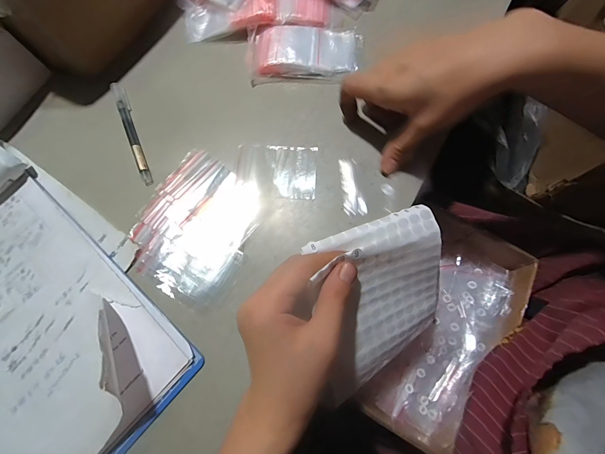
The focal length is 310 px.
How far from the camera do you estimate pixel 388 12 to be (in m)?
0.384

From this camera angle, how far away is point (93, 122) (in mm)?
364

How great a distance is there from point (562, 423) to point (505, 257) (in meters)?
0.207

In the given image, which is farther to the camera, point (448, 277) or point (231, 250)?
point (448, 277)

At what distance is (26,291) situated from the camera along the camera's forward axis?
0.301 m

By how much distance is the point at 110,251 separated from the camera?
0.310 m

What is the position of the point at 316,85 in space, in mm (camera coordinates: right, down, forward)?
(16, -162, 350)

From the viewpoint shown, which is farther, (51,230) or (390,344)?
(51,230)

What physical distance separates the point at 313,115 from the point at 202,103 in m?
0.137

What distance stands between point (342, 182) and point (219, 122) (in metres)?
0.162

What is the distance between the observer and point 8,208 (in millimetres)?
323

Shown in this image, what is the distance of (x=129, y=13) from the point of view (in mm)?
374

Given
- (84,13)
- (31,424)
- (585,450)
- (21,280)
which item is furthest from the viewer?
(84,13)

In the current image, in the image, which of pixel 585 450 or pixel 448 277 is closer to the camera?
pixel 585 450

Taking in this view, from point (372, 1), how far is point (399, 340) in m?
0.395

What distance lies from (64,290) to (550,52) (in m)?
0.447

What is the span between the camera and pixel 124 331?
0.286 metres

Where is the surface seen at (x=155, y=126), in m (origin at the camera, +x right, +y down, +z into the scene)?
(-0.172, -0.118, 0.358)

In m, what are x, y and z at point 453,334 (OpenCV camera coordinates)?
(0.186, 0.132, 0.376)

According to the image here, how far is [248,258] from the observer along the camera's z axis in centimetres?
29.9

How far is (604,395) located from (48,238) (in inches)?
19.48

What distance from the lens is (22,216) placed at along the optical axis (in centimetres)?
32.0

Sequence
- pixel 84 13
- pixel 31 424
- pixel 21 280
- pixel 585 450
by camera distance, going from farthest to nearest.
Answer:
pixel 84 13, pixel 21 280, pixel 31 424, pixel 585 450
